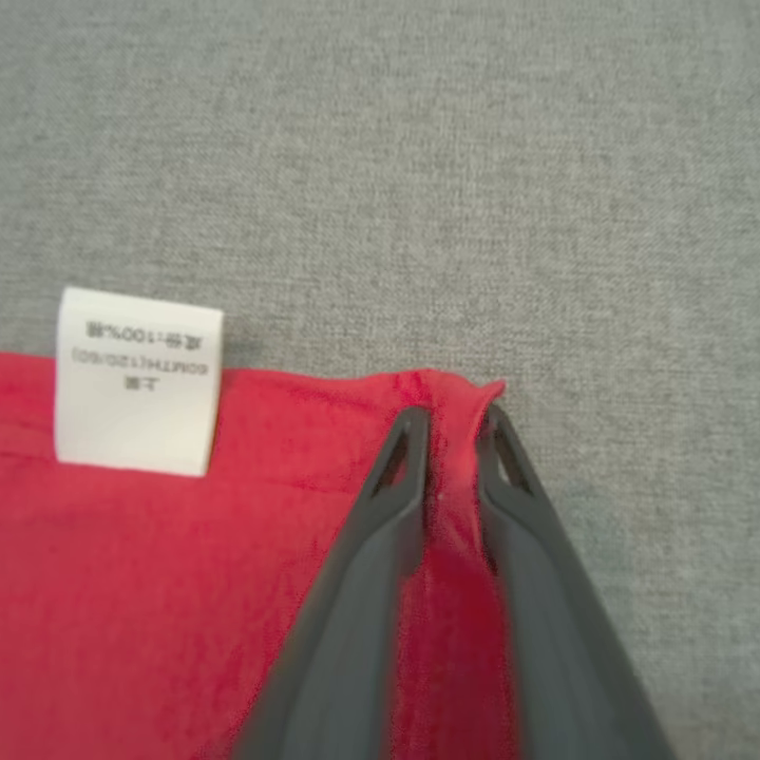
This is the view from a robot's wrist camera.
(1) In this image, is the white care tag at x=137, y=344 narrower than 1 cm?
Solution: No.
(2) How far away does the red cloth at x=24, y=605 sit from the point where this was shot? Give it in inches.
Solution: 3.5 in.
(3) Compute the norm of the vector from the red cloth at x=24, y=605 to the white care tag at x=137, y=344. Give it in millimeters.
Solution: 50 mm.
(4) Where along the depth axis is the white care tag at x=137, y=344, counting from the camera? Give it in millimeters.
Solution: 90 mm.
